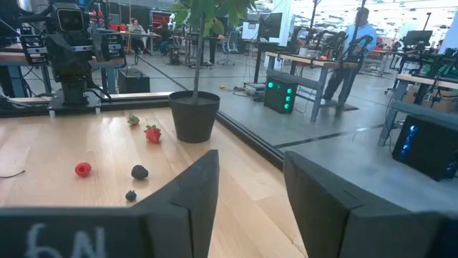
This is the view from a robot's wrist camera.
(1) Suppose a coordinate system puts the red fruit at (83, 168) at a higher x than the stem at (202, 18). Toward which image side, left or right, does x increase?
[A] right
[B] left
Solution: B
(2) Which direction, left or right, in the image should the red fruit at (83, 168) be carried to place it onto the stem at (202, 18)?
[A] left
[B] right
Solution: B
(3) Is the small red strawberry at (153, 133) in the direction the gripper goes when it moves right in the camera image?
[A] yes
[B] no
Solution: B
(4) Which half of the photo should I crop off to keep the small red strawberry at (153, 133), right or left?
[A] right
[B] left
Solution: A
(5) If someone accidentally deleted half the image and the dark berry at (139, 170) survived, which half went, right or left?
[A] right
[B] left
Solution: A
